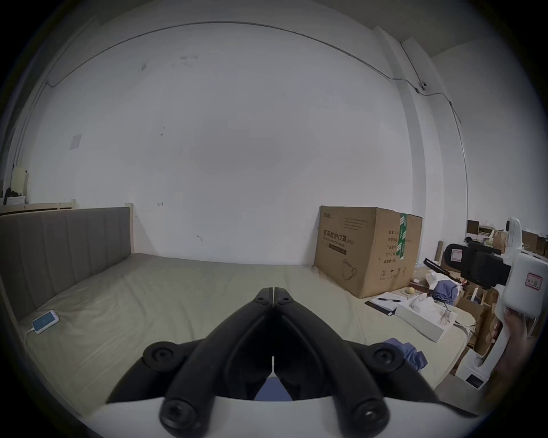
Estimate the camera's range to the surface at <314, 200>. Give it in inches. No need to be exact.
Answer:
51 in, roughly.
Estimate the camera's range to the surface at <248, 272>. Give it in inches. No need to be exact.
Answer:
40 in, roughly.
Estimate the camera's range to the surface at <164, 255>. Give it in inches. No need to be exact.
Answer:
41 in, roughly.
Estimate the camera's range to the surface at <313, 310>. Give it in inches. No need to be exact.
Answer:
25 in, roughly.
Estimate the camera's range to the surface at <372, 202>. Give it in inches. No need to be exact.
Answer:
57 in, roughly.
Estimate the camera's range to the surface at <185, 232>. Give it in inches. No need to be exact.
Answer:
42 in, roughly.
